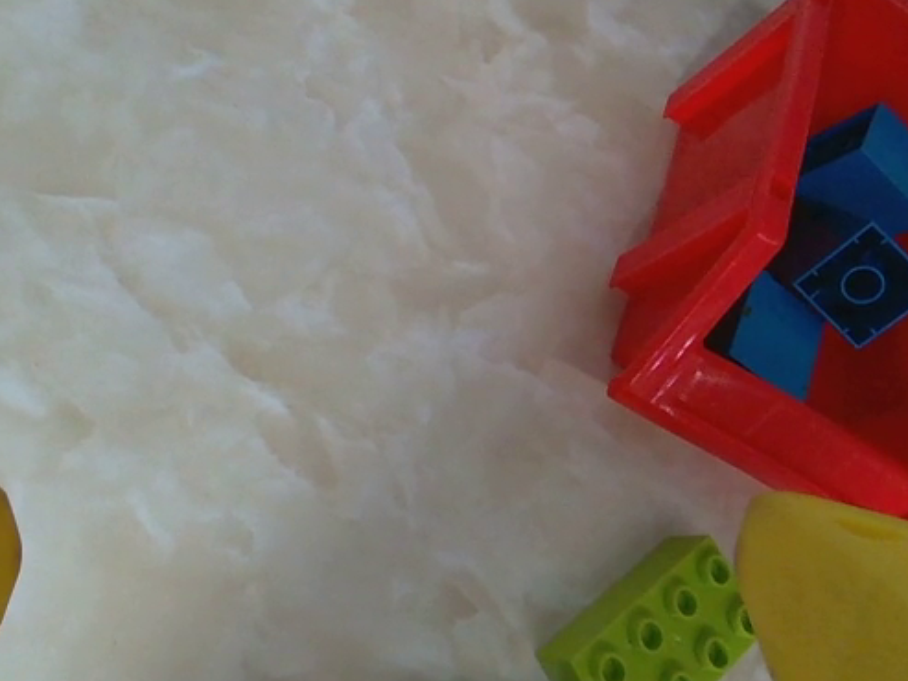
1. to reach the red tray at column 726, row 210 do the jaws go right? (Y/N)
Y
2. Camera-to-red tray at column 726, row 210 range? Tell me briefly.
Roughly 21.4 centimetres from the viewpoint.
